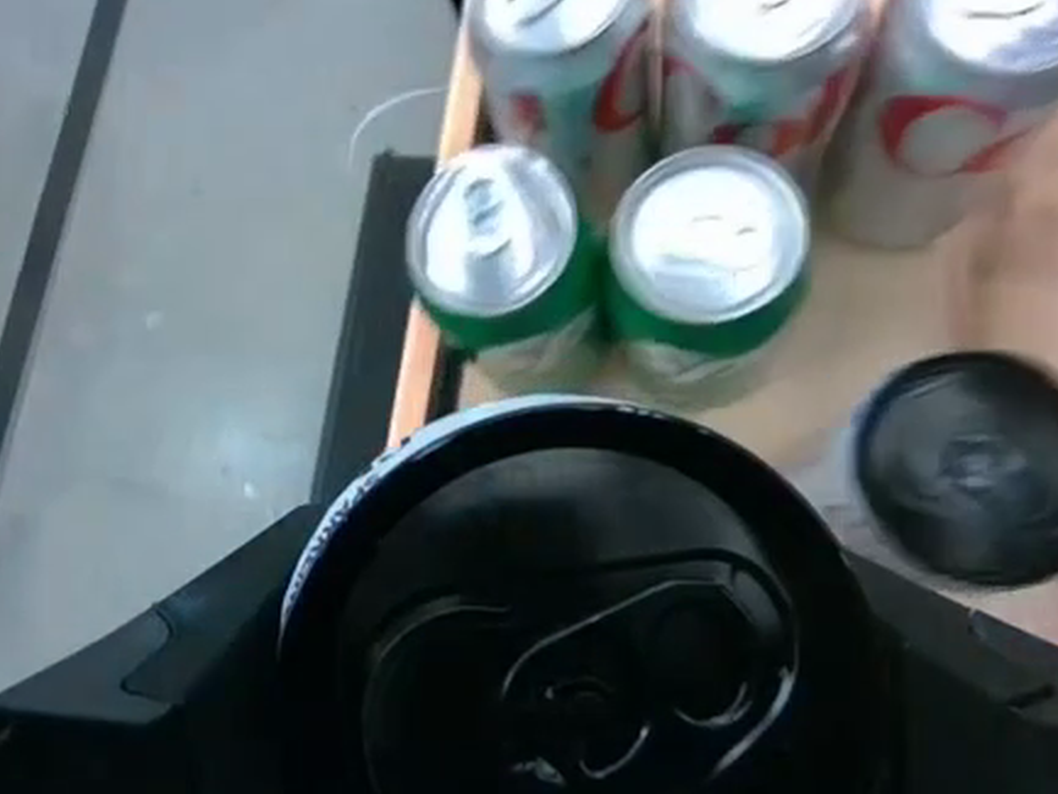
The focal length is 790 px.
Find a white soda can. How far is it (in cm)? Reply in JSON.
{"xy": [766, 18], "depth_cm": 24.4}
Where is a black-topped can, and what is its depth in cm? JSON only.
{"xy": [961, 487], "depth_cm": 17.6}
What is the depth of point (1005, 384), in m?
0.179
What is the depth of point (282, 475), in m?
1.334
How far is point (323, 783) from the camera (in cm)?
7.1
